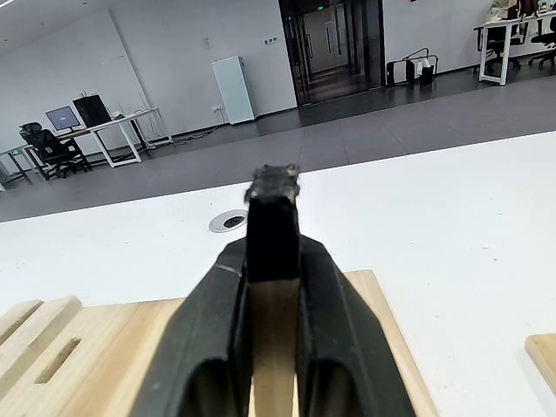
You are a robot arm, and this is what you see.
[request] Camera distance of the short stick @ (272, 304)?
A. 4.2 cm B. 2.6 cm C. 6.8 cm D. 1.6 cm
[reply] C.
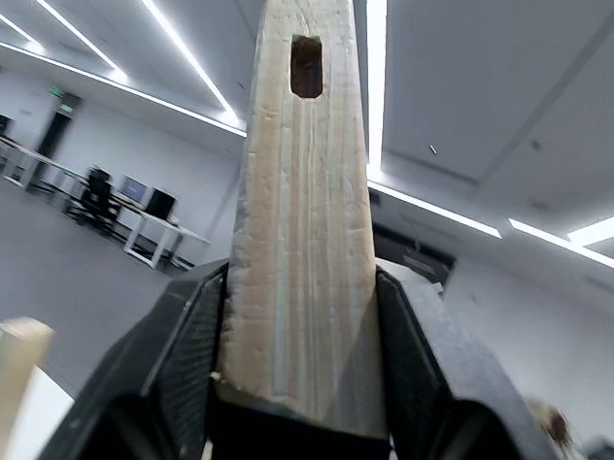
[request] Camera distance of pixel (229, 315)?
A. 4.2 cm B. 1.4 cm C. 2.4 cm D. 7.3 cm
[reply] D.
